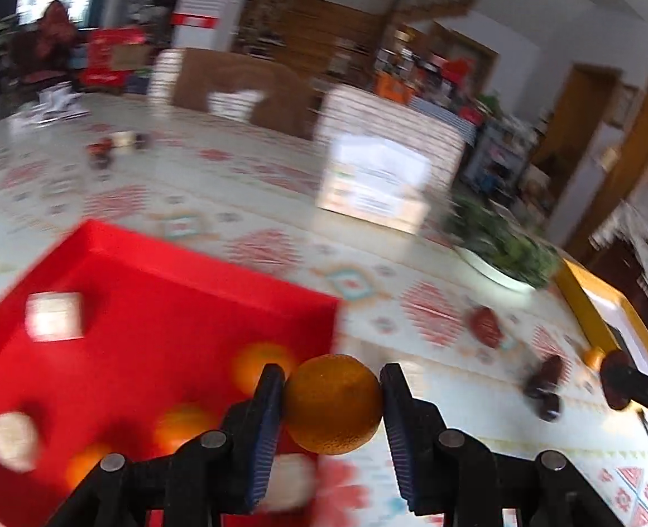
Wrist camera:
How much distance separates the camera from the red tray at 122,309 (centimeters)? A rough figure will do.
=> 23 cm
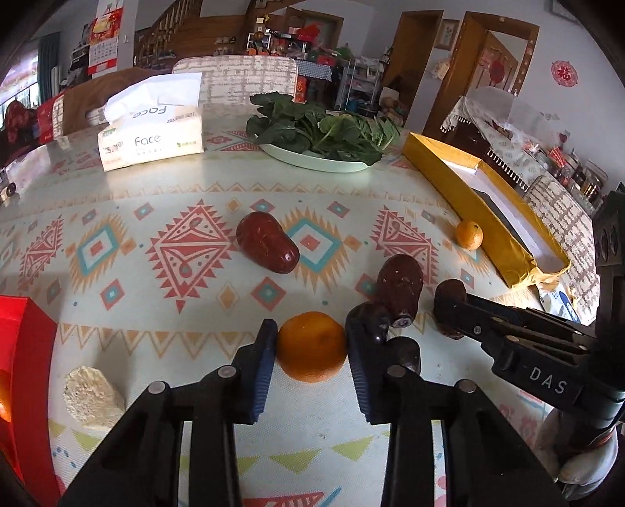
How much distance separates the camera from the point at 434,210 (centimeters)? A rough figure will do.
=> 27 cm
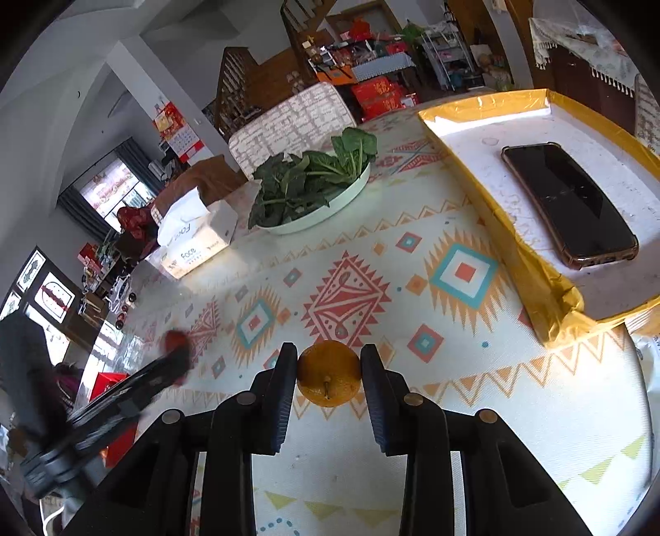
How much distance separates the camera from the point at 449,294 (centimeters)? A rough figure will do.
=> 15 cm
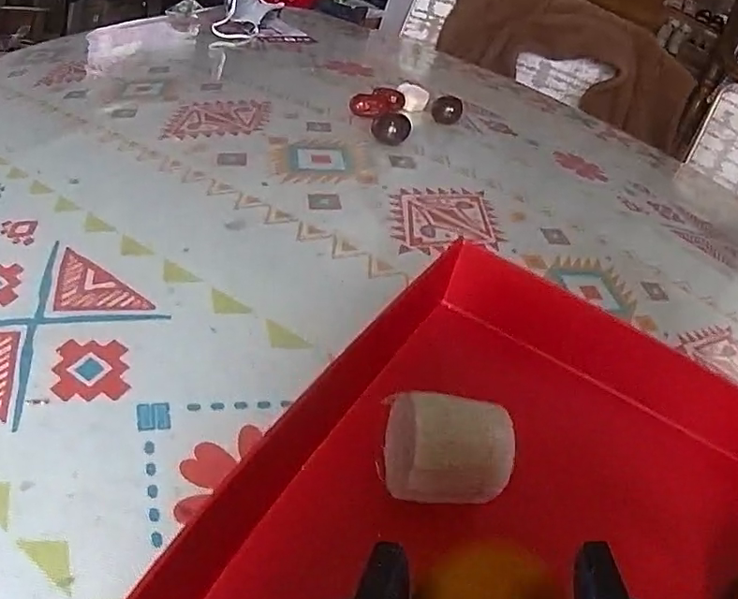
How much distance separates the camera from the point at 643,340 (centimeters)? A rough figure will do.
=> 22 cm
